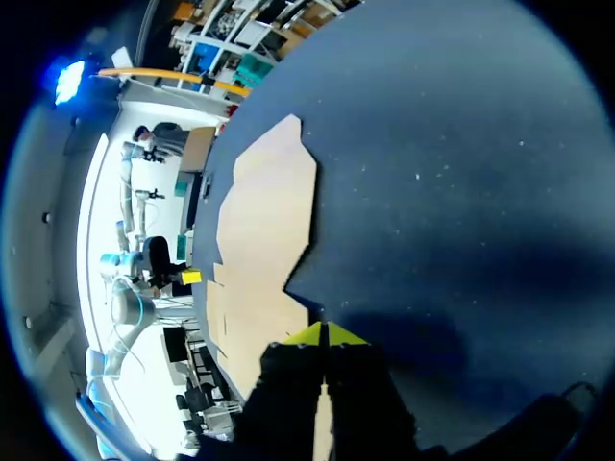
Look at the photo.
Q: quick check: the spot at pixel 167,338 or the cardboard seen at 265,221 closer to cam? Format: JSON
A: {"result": "cardboard seen at 265,221"}
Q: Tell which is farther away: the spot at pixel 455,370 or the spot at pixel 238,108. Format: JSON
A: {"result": "spot at pixel 238,108"}
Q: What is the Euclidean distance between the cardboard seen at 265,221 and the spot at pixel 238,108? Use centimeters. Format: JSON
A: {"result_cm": 47.8}
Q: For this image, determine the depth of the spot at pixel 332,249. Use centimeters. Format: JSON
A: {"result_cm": 13.3}
